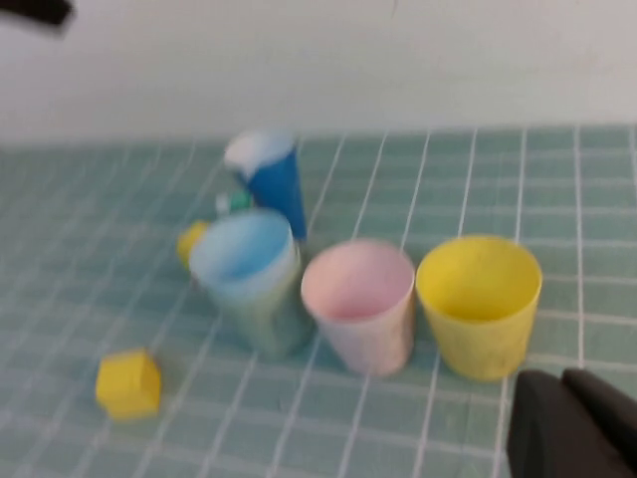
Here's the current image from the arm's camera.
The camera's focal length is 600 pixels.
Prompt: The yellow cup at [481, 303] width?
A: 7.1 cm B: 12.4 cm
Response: A

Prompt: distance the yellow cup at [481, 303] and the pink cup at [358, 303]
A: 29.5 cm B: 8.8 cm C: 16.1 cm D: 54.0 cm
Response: B

